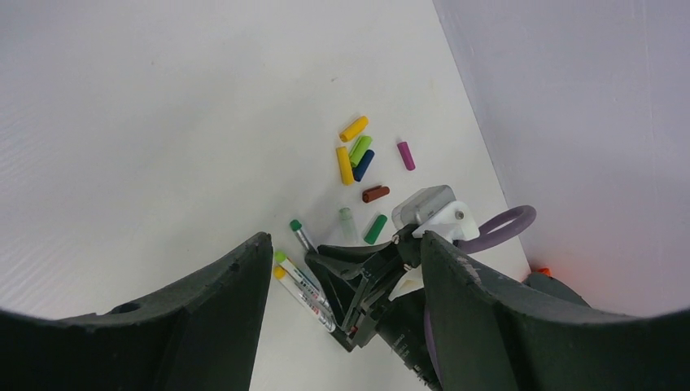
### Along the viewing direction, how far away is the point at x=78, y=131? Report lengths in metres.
approx. 0.225 m

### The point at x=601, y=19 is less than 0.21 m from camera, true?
no

